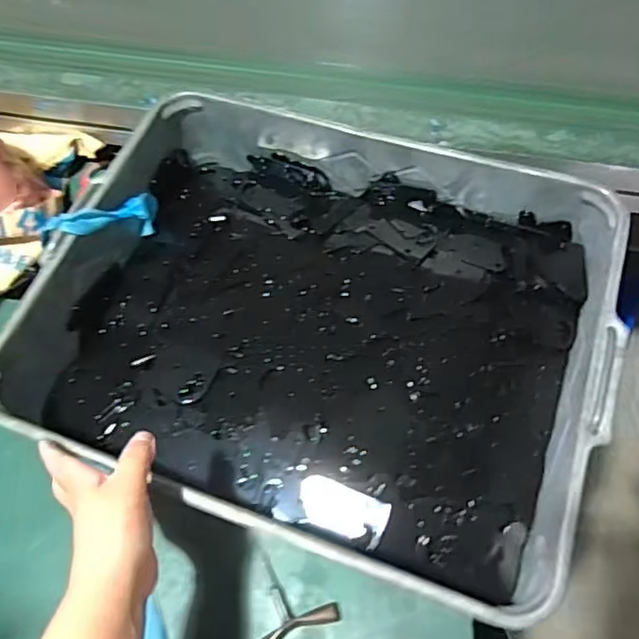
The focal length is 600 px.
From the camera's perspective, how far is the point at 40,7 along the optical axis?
811 mm

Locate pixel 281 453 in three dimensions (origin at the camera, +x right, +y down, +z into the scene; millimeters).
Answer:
(-36, 126, 577)

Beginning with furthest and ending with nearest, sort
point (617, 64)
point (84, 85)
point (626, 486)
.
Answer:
point (626, 486) → point (617, 64) → point (84, 85)

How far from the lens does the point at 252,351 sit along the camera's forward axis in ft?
2.060

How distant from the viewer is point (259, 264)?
66.9 cm

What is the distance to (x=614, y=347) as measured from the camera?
0.500 meters

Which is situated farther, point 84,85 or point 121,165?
point 84,85

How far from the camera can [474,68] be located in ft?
3.475

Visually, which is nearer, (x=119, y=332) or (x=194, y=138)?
(x=119, y=332)

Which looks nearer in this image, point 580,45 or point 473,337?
point 473,337

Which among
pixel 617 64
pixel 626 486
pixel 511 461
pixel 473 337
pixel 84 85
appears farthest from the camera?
pixel 626 486

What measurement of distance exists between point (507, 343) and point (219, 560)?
341mm

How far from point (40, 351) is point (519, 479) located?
0.463m

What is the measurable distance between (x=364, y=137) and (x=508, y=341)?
0.252 metres

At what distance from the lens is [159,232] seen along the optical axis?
68.0cm

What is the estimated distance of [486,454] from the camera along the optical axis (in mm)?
551

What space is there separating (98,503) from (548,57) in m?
1.027

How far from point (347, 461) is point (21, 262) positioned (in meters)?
0.414

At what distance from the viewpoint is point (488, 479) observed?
1.775 feet

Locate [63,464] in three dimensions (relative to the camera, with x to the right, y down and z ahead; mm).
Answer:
(-188, 106, 449)

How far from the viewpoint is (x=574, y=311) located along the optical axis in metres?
0.594

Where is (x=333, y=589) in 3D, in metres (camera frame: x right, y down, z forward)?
(0.013, 0.243, 0.558)

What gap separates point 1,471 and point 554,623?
0.988 metres
